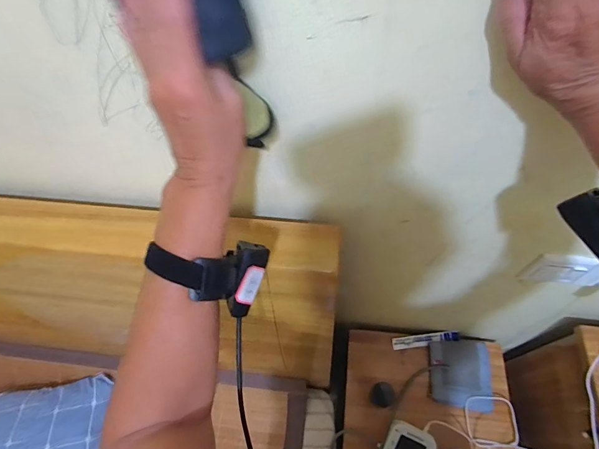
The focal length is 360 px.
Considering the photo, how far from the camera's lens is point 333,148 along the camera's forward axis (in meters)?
0.408

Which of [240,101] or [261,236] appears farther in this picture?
[261,236]

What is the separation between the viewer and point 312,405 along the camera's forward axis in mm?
896

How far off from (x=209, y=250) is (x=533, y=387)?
95.2cm

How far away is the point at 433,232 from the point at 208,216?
1.189 feet

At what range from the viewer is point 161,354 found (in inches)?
11.74

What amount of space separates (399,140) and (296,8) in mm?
167

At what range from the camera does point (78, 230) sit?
0.538 m

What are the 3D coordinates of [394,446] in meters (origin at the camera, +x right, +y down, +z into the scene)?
(0.209, 0.488, 0.790)

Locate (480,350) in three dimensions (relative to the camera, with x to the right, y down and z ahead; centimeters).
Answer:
(46.0, 32.0, 90.0)

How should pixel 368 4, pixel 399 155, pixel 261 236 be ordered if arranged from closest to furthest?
pixel 368 4 → pixel 399 155 → pixel 261 236

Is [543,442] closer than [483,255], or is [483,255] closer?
[483,255]

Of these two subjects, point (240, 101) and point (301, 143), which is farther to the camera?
point (301, 143)

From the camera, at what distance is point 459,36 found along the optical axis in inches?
11.01

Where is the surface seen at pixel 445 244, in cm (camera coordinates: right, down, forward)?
(23.2, 3.1, 56.4)

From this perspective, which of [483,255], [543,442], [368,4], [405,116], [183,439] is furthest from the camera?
[543,442]

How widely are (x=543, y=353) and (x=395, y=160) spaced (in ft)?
2.751

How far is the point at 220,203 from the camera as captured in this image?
1.015 ft

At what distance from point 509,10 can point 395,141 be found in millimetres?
159

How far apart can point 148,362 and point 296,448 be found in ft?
2.356

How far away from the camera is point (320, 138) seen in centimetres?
39.6

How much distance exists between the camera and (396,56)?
0.989 ft

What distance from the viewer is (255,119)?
32.6cm
